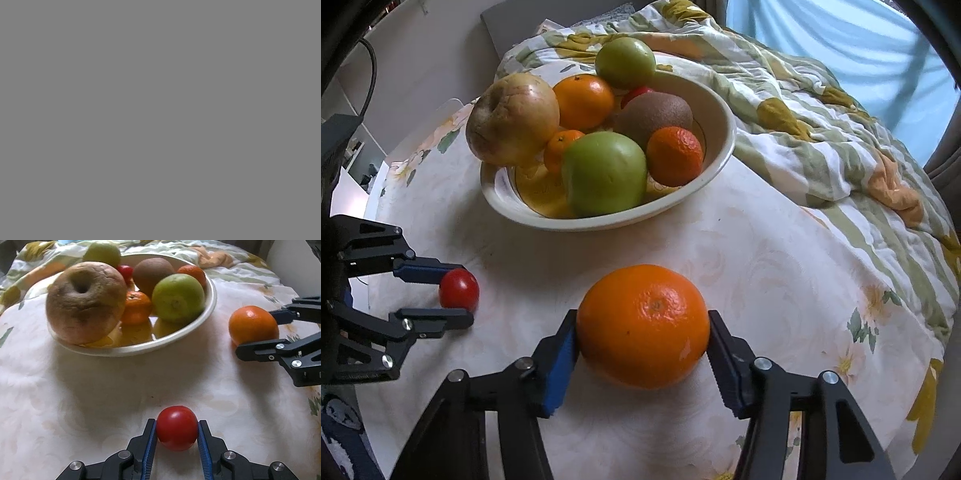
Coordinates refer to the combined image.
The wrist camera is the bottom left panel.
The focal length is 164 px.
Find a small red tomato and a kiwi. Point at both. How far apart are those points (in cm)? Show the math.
Small red tomato: at (177, 431), depth ≈ 10.4 cm
Kiwi: at (153, 274), depth ≈ 15.8 cm
Offset in the image plane ≈ 16.0 cm
Depth offset = 15.8 − 10.4 = 5.4 cm
Total distance = √(offset in the image plane² + depth offset²) = √(16.0² + 5.4²) = 16.9 cm
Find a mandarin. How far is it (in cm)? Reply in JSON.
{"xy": [136, 306], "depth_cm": 14.1}
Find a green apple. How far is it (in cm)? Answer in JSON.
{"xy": [178, 298], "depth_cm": 13.5}
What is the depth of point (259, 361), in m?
0.134
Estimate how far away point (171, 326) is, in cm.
16.3
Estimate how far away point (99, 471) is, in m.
0.069
